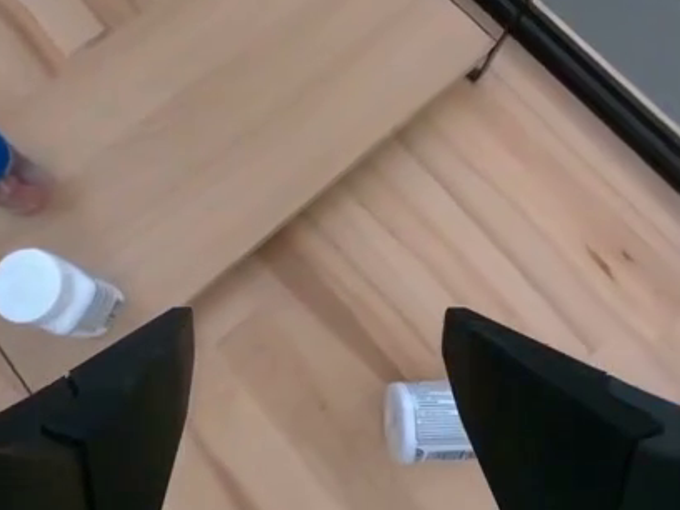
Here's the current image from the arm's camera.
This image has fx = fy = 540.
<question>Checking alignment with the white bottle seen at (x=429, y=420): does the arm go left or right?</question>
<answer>Right.</answer>
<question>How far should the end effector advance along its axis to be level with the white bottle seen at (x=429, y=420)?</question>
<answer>16.9 centimetres along the approach axis.</answer>
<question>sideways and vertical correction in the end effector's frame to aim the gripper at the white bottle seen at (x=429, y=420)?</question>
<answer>The gripper should go 8.2 centimetres right and 16.2 centimetres down.</answer>
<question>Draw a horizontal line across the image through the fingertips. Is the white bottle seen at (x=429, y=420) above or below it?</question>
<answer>In the image, the white bottle seen at (x=429, y=420) is below the fingertips.</answer>
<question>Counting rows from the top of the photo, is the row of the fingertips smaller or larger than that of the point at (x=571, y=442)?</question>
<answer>The row number is smaller for the fingertips.</answer>
